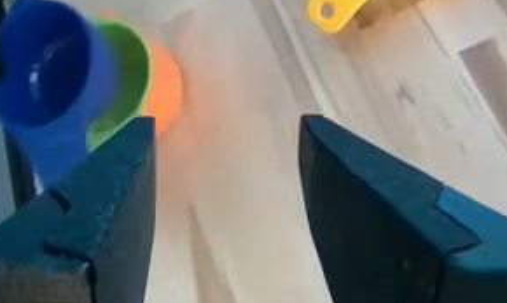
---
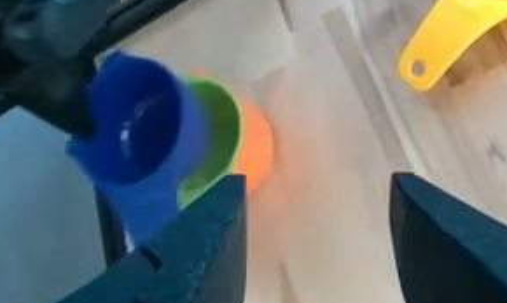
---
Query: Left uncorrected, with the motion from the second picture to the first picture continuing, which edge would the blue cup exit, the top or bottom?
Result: Top.
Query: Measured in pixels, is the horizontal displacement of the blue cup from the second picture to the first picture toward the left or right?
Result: Left.
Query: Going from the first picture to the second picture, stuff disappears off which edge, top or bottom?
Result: Bottom.
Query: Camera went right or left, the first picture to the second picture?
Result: Left.
